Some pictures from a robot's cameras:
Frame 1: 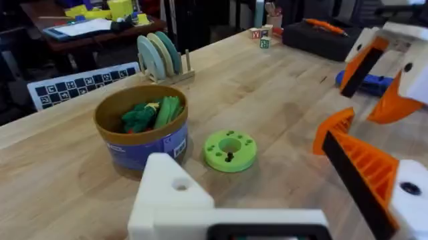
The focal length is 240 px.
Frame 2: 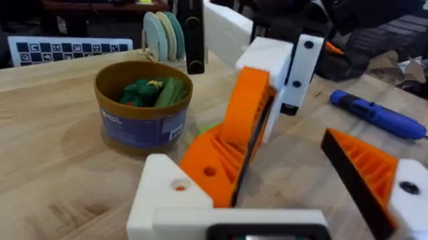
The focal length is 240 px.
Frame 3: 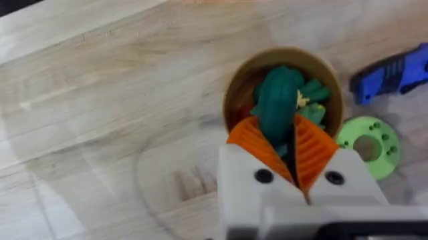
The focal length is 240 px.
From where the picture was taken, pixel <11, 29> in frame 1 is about 250.2 centimetres away.
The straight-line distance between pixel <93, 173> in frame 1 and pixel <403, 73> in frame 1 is 43.0 centimetres.
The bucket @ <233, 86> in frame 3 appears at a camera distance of 34.6 centimetres.
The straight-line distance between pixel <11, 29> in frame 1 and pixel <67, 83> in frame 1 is 175.9 centimetres.
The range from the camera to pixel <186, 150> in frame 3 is 39.4 centimetres.
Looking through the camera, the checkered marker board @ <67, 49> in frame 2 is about 138.8 centimetres away.
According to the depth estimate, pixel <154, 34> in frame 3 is 44.7 centimetres from the camera.
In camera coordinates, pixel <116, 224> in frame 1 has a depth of 31.4 centimetres.
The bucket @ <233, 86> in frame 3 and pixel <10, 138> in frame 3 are 40.5 centimetres apart.
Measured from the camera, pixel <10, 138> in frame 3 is 43.3 centimetres away.
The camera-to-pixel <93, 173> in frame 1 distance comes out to 38.8 centimetres.
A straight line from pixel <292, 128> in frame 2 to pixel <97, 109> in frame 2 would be 37.6 centimetres long.
